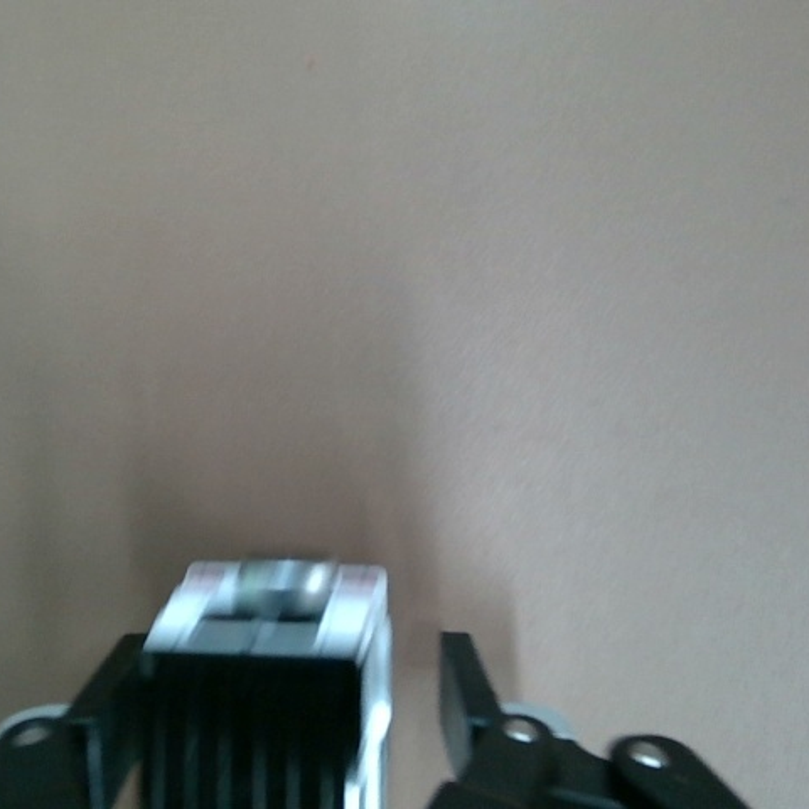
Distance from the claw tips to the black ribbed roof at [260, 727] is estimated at 4.2 centimetres.
